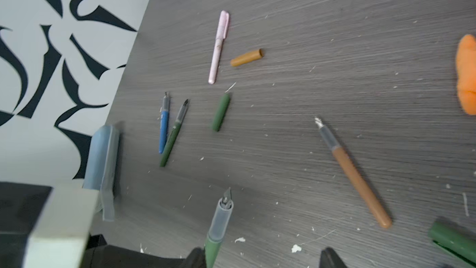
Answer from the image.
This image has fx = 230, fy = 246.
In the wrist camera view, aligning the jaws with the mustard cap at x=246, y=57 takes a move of 22 mm left and 19 mm up.
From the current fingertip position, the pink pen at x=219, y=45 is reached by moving 75 mm left, 27 mm up and 372 mm forward.
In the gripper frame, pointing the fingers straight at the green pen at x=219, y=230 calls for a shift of 28 mm left and 39 mm down.
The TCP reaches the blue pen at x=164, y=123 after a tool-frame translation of 184 mm left, 101 mm down and 333 mm forward.
